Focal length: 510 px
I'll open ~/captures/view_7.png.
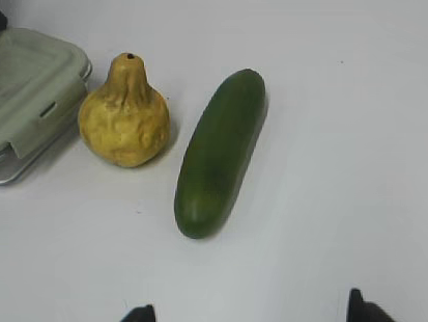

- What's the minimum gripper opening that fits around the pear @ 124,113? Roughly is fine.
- roughly 7 cm
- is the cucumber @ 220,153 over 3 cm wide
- yes
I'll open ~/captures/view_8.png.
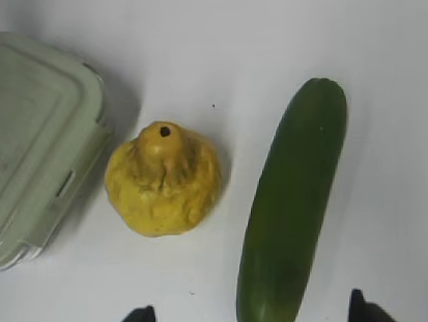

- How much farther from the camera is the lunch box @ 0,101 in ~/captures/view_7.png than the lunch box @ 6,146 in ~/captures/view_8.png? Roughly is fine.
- 9 cm
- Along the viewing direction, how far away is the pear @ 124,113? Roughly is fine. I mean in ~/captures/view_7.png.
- roughly 40 cm
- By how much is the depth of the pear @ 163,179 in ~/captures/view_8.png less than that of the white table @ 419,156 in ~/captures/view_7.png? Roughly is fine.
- 15 cm
